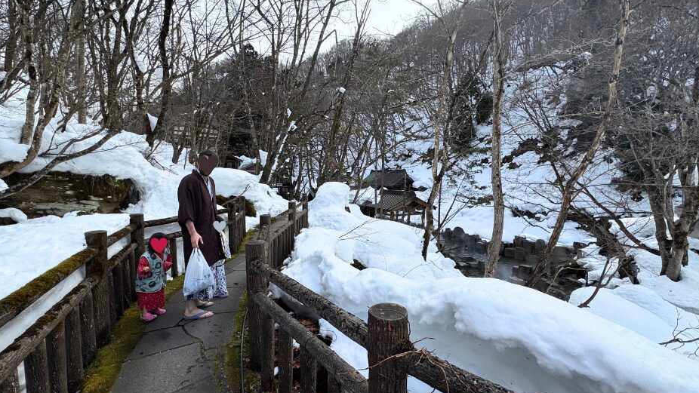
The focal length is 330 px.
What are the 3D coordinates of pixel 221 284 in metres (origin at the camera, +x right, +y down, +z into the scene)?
(-1.62, 1.12, 4.18)

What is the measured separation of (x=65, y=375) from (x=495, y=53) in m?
7.45

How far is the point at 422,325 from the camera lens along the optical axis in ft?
8.84

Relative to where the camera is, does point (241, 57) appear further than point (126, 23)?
Yes

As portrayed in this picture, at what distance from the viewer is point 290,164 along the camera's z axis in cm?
2005

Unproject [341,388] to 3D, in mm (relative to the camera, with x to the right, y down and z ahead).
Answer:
(-47, 1113, 1922)

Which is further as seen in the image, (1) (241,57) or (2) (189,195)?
(1) (241,57)

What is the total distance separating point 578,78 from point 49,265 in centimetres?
1348

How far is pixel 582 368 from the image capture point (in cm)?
165

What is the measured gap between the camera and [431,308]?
261 centimetres

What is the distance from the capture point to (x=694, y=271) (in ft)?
32.2

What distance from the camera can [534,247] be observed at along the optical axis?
18.0 meters

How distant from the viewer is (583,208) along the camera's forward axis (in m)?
8.14

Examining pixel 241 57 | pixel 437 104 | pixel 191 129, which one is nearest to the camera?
pixel 437 104

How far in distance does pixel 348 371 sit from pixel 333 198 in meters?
8.84

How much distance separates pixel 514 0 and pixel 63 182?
9819 millimetres

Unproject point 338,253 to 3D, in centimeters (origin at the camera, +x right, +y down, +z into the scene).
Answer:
(-20, 101, 593)

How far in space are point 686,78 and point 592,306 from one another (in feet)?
26.8

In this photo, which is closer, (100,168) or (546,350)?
(546,350)

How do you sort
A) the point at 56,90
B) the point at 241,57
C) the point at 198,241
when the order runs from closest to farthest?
the point at 198,241, the point at 56,90, the point at 241,57

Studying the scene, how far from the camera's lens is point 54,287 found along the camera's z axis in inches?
87.5

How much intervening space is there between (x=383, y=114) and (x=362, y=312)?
443 inches

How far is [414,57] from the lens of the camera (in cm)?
1546
